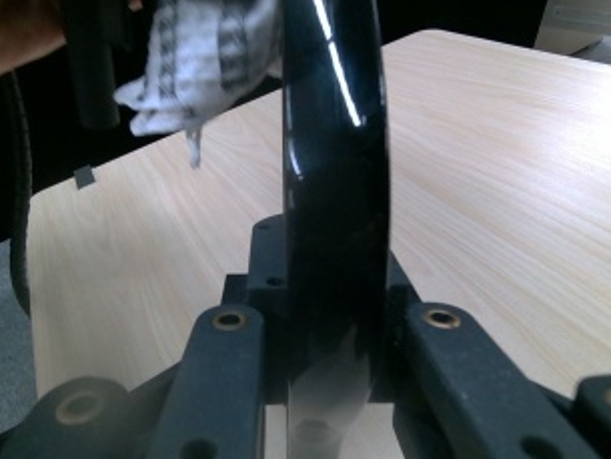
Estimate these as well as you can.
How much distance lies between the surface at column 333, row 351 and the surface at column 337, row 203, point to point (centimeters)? about 2.4 centimeters
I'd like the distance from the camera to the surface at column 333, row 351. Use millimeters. about 71 millimeters
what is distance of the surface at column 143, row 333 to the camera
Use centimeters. about 29.6 centimeters
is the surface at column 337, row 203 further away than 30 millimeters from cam yes
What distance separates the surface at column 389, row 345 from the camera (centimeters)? about 8.1 centimeters
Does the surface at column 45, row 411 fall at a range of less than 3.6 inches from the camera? yes
